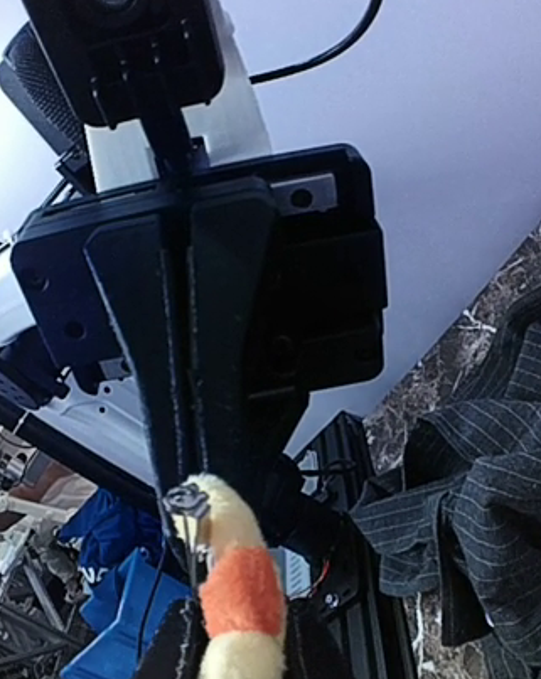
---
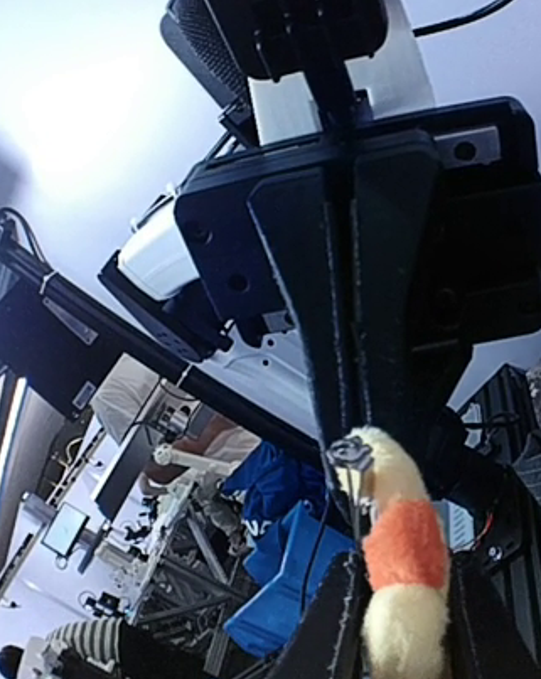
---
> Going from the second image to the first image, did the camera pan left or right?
right
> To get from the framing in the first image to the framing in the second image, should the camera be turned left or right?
left
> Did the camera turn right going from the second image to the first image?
yes
